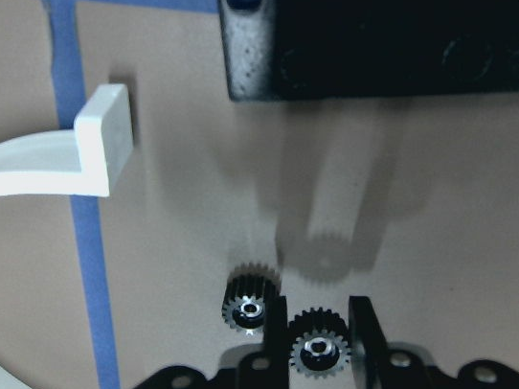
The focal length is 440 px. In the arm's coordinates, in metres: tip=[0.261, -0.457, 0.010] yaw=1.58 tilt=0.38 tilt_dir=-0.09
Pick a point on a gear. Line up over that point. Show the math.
Gear: pixel (316, 353)
Going straight down, the gripper lands at: (317, 323)
Gap right in the picture ≈ -0.001 m
Gap up in the picture ≈ 0.001 m
Picture right, in the arm's axes = (cos(yaw), sin(yaw)) = (cos(1.58), sin(1.58)) = (-0.009, 1.000)
Picture up, in the arm's axes = (-sin(yaw), cos(yaw)) = (-1.000, -0.009)
Move = gap right × picture right + gap up × picture up = -0.001 × (-0.009, 1.000) + 0.001 × (-1.000, -0.009) = (-0.001, -0.001) m
New position = tip + move = (0.261, -0.457) + (-0.001, -0.001) = (0.260, -0.458) m
Length of the move = √((-0.001)² + (-0.001)²) = 0.001 m
Already lined up (within 0.02 m)? 0.001 < 0.02, so yes
